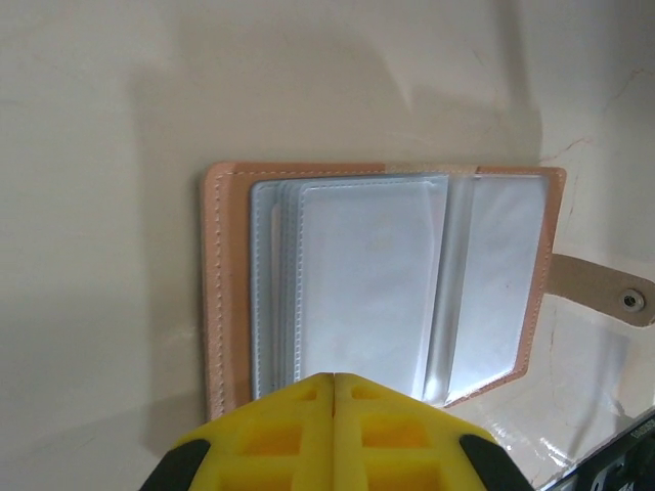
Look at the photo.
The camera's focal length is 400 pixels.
Between pixel (46, 444) and pixel (377, 476), the one closer to the camera is pixel (377, 476).
The range from the camera to pixel (356, 402) is 7.6 cm.
Depth-wise, of pixel (216, 56) and pixel (197, 413), the nearer is pixel (216, 56).
Looking at pixel (603, 40) and pixel (445, 129), the camera sits closer to pixel (445, 129).
